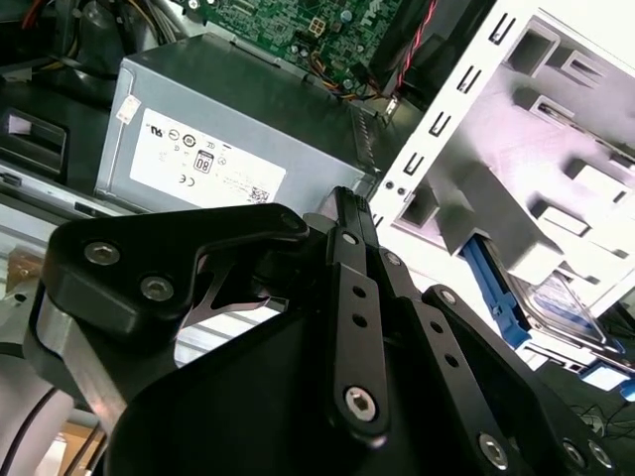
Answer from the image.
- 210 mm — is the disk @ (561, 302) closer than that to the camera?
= no
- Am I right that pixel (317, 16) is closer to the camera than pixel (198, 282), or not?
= no
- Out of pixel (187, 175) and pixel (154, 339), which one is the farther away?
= pixel (187, 175)
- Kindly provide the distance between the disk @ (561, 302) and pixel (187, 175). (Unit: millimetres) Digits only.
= 305
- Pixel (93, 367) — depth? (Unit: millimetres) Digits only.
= 69
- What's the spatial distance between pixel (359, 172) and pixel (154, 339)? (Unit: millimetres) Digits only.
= 157
